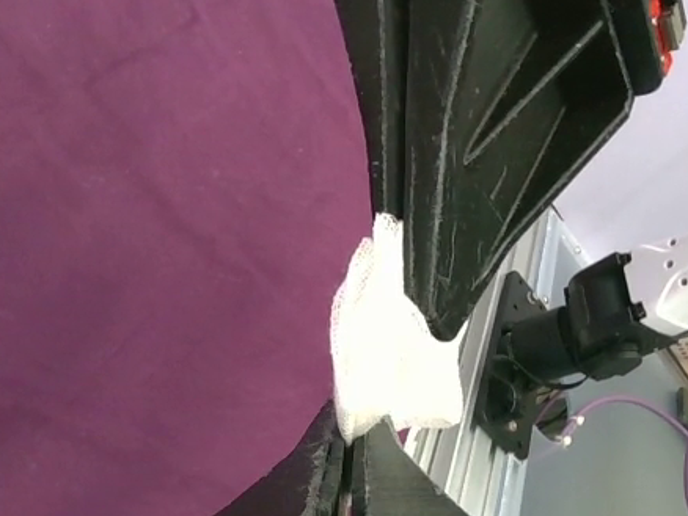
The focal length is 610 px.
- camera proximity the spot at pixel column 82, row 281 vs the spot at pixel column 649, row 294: The spot at pixel column 82, row 281
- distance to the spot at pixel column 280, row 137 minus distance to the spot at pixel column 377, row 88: 33.2 centimetres
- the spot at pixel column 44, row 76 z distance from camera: 34.3 centimetres
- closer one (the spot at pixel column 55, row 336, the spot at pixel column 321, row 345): The spot at pixel column 55, row 336
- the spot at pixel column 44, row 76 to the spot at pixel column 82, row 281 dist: 11.7 centimetres
